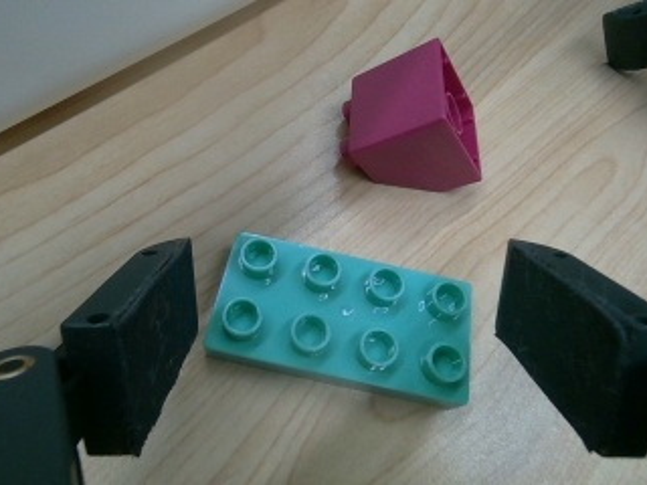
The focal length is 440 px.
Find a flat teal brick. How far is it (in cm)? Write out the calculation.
Location: (344, 320)
Edges: (218, 291), (469, 346)
Span in the image = sqrt((469 - 218)**2 + (346 - 291)**2) = 257 px
Real span ~ 6.2 cm
Depth = focal length * real span / span in the image = 440 * 6.2 / 257 = 10.6 cm
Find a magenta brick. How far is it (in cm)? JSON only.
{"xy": [417, 122], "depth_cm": 11.6}
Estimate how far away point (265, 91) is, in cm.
15.0
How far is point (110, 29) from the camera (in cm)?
12.1
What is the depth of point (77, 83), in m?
0.125
